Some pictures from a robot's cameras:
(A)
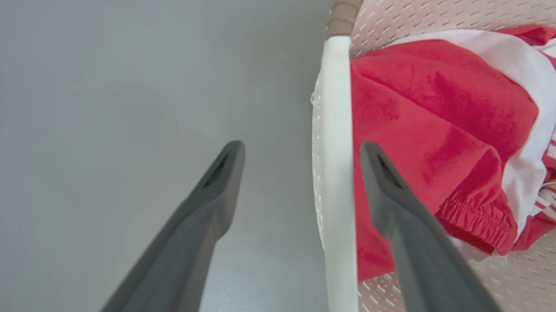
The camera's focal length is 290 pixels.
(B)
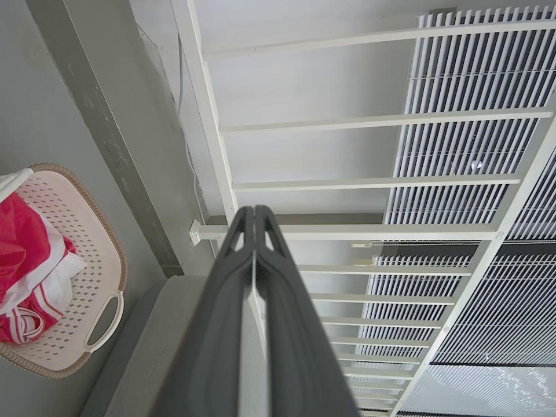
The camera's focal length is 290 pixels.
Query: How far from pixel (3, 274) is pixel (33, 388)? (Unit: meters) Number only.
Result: 0.256
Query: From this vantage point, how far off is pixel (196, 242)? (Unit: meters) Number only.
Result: 1.028
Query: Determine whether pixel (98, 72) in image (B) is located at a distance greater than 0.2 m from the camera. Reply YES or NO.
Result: YES
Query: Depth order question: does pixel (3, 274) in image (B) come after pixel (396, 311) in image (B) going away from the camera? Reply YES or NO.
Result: NO
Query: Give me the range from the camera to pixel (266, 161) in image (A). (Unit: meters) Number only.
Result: 0.246
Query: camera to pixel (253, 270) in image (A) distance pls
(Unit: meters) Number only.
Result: 0.246
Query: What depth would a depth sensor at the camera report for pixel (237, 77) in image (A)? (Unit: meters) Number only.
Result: 0.243
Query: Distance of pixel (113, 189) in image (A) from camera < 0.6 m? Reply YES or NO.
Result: YES
